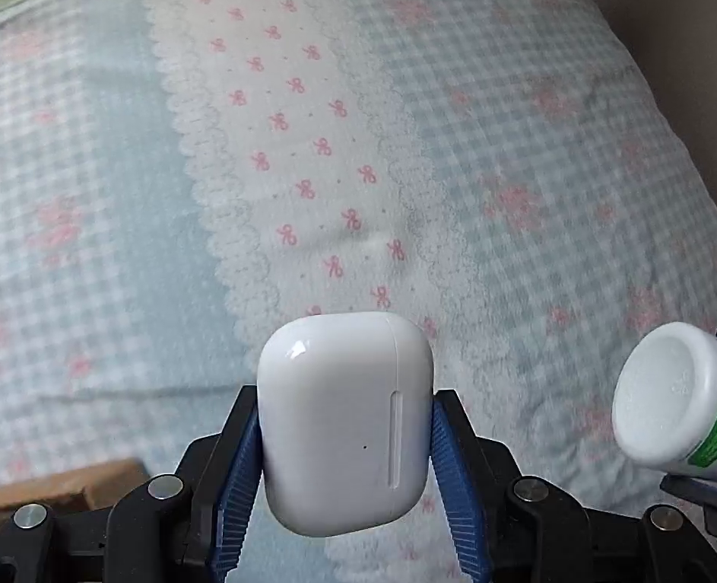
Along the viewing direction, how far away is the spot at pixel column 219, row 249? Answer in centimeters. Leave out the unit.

31.4

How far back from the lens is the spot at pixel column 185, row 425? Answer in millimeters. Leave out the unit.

292

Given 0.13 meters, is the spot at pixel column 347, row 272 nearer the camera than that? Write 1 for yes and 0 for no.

0

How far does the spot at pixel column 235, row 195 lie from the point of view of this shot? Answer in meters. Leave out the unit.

0.323

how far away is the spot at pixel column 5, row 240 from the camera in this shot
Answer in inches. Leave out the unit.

11.2

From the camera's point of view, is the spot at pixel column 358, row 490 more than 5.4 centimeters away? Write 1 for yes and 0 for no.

1

